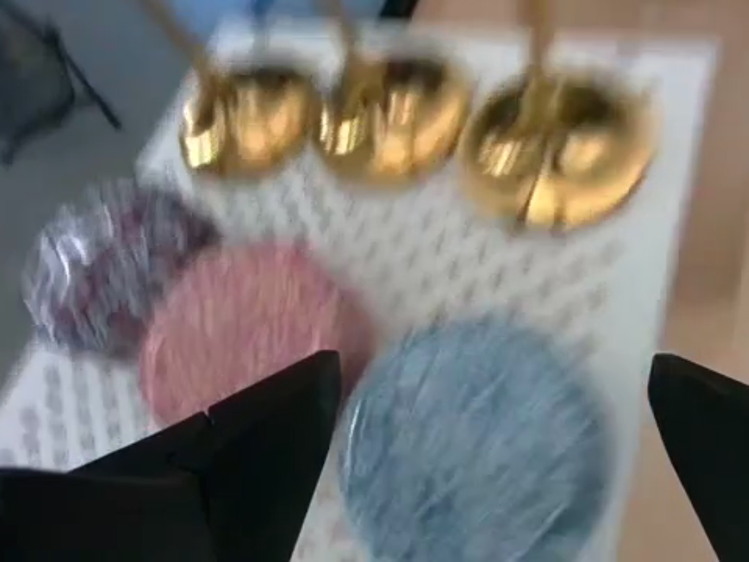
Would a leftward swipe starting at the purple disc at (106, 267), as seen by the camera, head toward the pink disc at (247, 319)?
no
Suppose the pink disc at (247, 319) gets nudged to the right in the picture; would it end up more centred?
yes
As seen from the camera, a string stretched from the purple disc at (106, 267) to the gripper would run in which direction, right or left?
right
